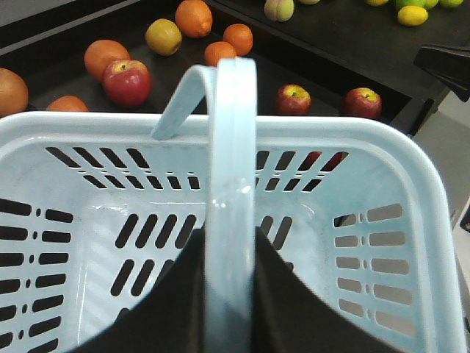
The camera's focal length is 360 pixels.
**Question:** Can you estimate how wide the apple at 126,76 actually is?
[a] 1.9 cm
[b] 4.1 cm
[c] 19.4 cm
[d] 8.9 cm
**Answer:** d

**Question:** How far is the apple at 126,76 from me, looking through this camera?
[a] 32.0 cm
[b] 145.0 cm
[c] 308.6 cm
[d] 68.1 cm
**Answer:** d

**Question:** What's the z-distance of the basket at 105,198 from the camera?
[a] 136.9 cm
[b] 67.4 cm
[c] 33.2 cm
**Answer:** c

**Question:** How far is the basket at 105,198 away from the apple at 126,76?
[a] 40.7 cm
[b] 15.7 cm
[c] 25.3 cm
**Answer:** a

